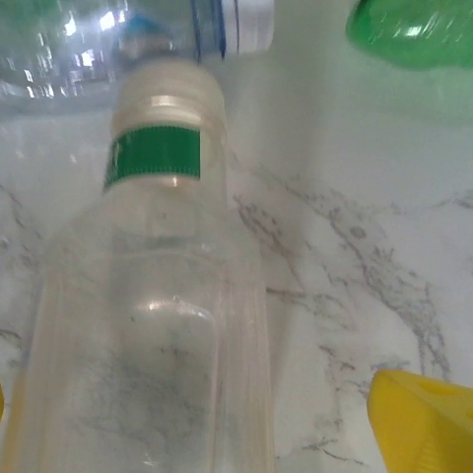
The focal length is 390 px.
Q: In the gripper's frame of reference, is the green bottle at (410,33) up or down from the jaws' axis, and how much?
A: up 81 millimetres
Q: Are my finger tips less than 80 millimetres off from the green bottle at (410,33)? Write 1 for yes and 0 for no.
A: 0
